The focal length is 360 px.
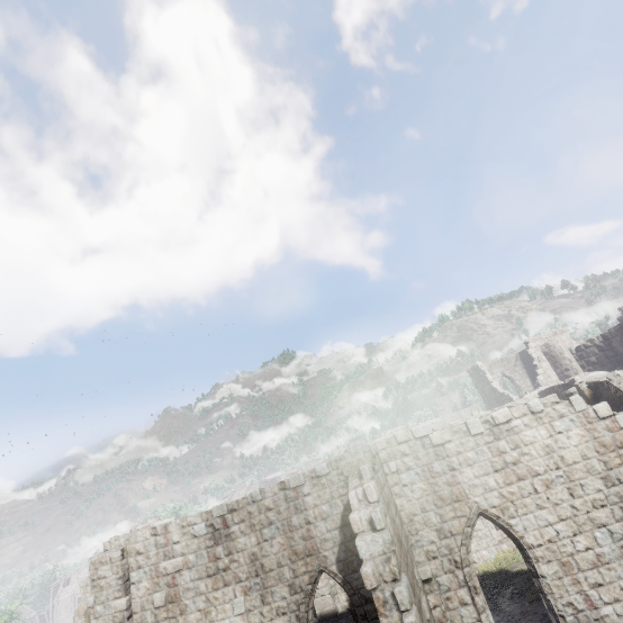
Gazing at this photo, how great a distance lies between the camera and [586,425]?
10856mm

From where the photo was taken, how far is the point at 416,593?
811 cm

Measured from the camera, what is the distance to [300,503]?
1197 cm

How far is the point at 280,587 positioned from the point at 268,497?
2640 mm

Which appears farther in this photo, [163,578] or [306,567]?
[163,578]

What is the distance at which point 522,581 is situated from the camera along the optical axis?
14.6 meters

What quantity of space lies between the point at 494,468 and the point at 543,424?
82.0 inches

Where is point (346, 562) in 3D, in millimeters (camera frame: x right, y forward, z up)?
(1115, 11028, -7926)

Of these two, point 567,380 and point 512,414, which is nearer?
point 512,414

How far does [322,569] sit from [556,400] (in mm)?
9340

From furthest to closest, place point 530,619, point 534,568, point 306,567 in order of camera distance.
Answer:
1. point 530,619
2. point 306,567
3. point 534,568

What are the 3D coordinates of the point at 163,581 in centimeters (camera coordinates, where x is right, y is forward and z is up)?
(-506, 1202, -931)

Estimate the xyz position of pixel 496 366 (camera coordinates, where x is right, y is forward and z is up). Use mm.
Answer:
(17251, 33371, -5232)

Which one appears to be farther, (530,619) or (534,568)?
(530,619)

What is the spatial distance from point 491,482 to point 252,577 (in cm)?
826

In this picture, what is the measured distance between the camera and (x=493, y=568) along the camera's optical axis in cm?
1658

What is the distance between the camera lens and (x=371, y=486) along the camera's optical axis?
7853 mm

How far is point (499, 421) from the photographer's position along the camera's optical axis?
37.3 feet

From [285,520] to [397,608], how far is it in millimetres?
6263

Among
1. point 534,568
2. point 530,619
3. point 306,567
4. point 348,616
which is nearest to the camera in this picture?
point 534,568

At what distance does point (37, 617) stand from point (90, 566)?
3704 inches

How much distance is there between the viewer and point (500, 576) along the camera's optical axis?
1582 centimetres

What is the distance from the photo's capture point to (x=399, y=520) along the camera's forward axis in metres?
10.3
